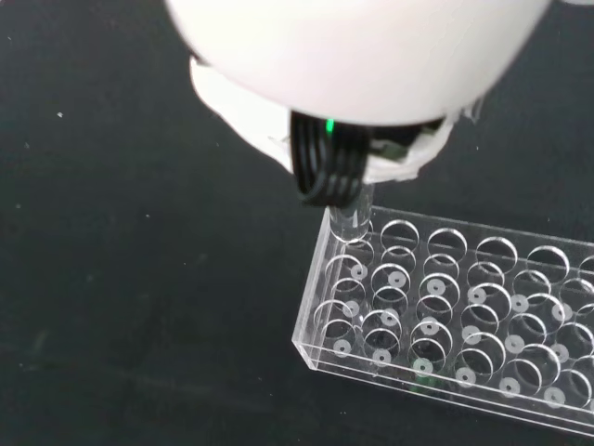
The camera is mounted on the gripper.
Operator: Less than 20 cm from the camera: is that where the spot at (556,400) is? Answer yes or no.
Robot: No
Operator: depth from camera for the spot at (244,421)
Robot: 33.5 cm
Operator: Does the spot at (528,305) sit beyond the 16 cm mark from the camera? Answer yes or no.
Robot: Yes
